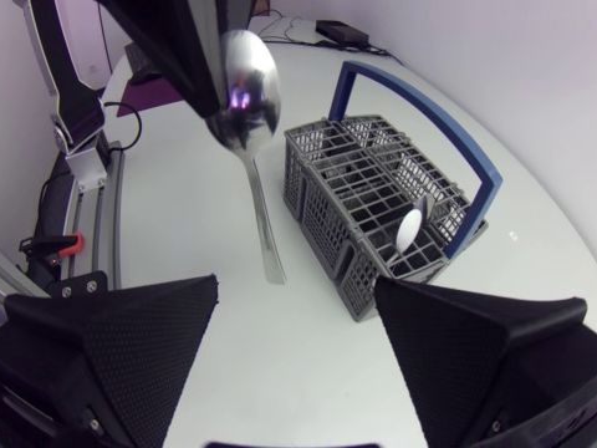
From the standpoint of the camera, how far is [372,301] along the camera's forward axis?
0.257 meters

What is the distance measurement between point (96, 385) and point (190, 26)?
0.090 meters

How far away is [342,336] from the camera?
11.80 inches

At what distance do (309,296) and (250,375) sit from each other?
11.5cm

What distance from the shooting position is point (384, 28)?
0.860 metres

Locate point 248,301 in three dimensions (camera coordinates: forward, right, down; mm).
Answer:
(318, -58, 91)

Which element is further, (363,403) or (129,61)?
(129,61)

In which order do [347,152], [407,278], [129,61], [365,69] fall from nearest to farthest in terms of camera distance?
[407,278]
[365,69]
[347,152]
[129,61]

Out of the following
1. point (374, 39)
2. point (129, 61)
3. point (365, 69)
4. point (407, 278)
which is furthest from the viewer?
point (374, 39)

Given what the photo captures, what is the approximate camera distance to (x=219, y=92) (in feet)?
0.247

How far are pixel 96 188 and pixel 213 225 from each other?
201 millimetres

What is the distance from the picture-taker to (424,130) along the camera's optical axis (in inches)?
22.86

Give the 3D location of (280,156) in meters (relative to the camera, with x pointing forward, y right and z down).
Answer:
(0.477, -0.031, -0.117)

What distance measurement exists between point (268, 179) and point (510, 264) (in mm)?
428

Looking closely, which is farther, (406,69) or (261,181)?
(406,69)

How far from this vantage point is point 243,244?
365 millimetres

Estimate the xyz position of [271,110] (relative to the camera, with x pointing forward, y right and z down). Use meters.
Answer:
(0.084, -0.008, -0.036)

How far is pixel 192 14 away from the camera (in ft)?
0.195

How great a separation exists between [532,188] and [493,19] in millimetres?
460

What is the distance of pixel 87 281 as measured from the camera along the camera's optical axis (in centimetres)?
25.6

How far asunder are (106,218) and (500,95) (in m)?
0.908

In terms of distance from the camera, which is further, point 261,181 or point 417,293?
point 261,181

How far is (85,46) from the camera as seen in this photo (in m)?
1.583
